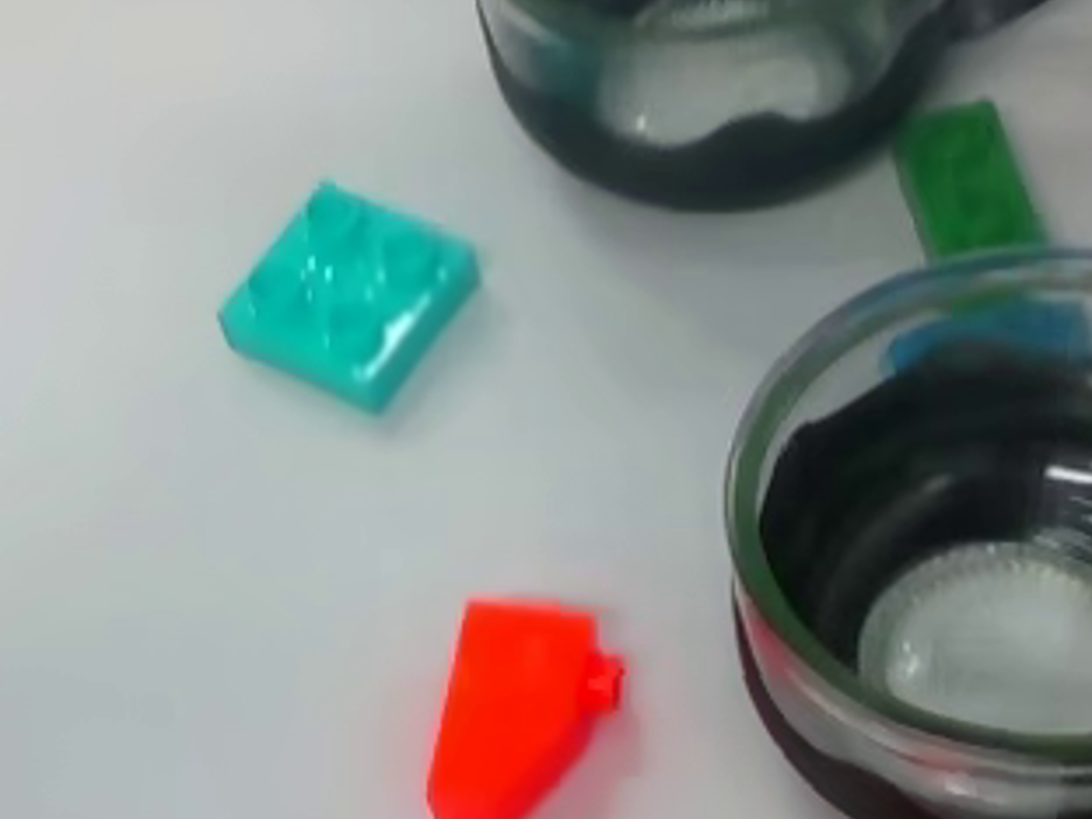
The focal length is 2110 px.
Is the teal block seen at x=362, y=285 less than 2 cm wide from edge to edge?
Answer: no
Which horizontal direction must the teal block seen at x=362, y=285 itself travel to be centred in the picture?
Answer: right
